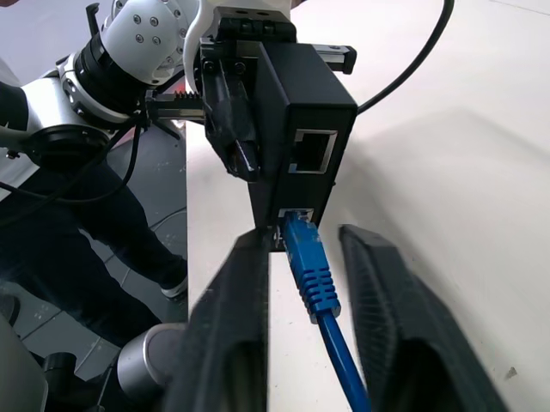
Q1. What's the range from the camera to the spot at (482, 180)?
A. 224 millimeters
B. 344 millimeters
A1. A.

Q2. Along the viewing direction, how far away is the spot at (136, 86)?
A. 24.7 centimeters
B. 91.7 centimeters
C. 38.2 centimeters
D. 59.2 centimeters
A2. A.

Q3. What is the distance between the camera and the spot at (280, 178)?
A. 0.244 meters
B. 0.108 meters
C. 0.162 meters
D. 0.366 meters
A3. B.

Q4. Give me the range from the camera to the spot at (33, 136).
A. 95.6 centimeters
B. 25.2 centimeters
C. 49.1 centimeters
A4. B.

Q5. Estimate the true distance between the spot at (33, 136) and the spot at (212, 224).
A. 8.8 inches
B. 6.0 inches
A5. B.

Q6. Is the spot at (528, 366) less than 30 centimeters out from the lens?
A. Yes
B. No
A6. A.

